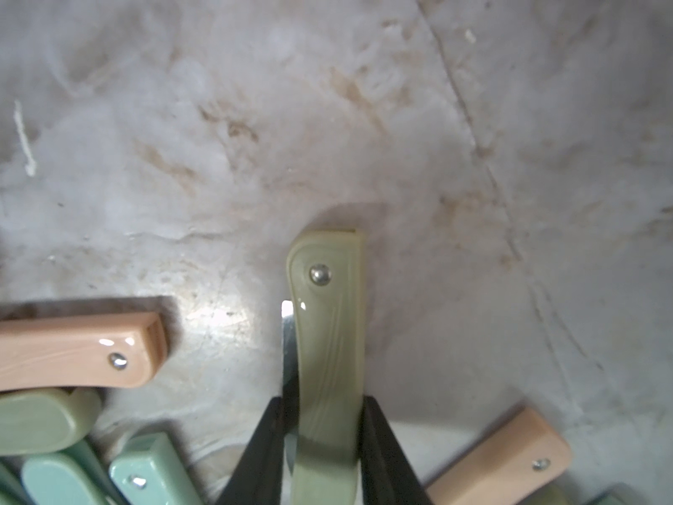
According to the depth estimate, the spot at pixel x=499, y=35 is 7.0 cm from the camera.
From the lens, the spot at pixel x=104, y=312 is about 8.7 cm away.
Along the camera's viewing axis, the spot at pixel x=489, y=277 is 8.7 cm out.
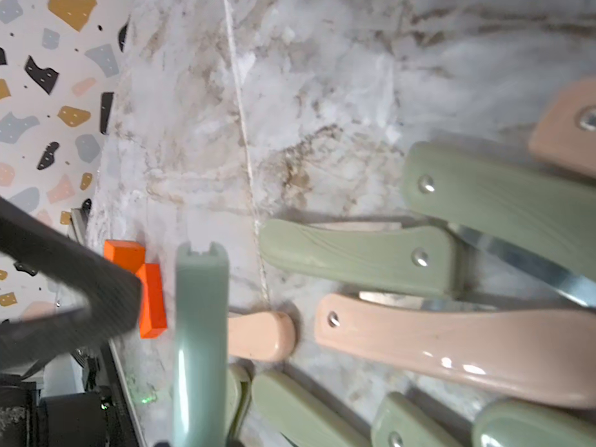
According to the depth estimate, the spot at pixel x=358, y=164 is 18.9 cm from the camera.
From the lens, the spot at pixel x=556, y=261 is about 12.8 cm away.
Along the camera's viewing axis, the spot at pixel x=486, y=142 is 15.2 cm out.
